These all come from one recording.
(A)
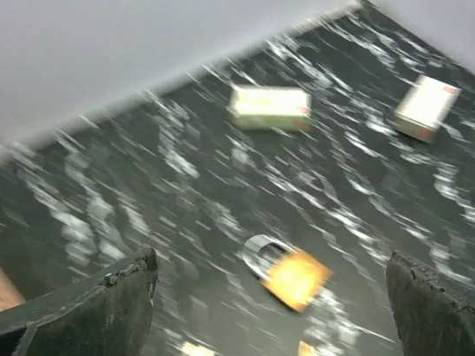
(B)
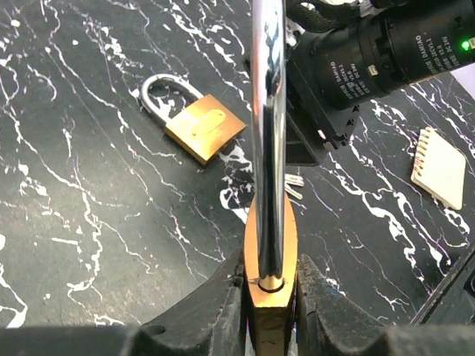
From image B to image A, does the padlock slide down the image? Yes
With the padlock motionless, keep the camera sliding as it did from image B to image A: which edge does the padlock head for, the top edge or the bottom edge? The bottom edge
